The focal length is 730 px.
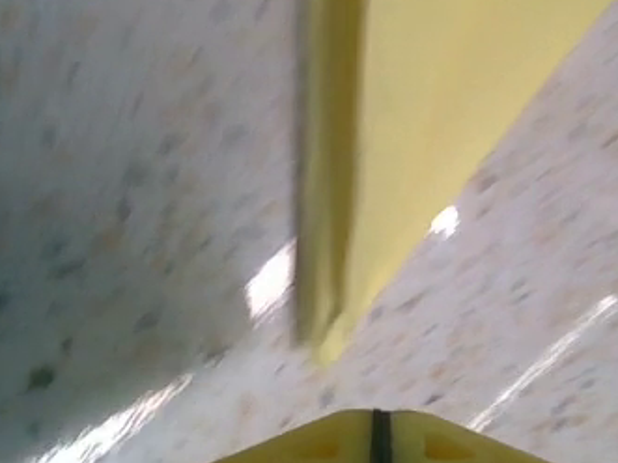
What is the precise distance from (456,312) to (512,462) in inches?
2.31

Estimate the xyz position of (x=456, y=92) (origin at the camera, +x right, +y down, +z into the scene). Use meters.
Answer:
(0.025, -0.023, 0.120)

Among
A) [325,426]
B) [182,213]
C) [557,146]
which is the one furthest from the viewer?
[557,146]

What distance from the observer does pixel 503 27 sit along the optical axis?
0.395ft

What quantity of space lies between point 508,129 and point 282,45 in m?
0.045

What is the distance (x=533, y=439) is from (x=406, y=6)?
91 mm

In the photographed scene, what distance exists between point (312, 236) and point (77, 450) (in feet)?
0.150

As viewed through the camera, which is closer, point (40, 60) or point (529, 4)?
point (40, 60)

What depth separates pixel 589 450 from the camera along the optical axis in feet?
0.514

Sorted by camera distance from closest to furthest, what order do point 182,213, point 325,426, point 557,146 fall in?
1. point 325,426
2. point 182,213
3. point 557,146

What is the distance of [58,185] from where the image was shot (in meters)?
0.098

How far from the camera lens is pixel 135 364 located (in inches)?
4.30

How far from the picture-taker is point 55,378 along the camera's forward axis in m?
0.105

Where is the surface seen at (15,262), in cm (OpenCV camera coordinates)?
(-3.8, 0.4, 9.9)

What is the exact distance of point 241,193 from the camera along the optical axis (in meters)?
0.109

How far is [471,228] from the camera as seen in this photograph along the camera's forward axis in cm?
12.8

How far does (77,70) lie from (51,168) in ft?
0.044

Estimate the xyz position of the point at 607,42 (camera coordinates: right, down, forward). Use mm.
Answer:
(56, -36, 130)

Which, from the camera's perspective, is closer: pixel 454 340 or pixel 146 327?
pixel 146 327

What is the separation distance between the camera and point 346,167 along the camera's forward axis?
11.5cm

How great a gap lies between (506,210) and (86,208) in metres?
0.072

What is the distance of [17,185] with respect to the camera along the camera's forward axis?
0.316 ft

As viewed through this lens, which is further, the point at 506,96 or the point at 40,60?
the point at 506,96
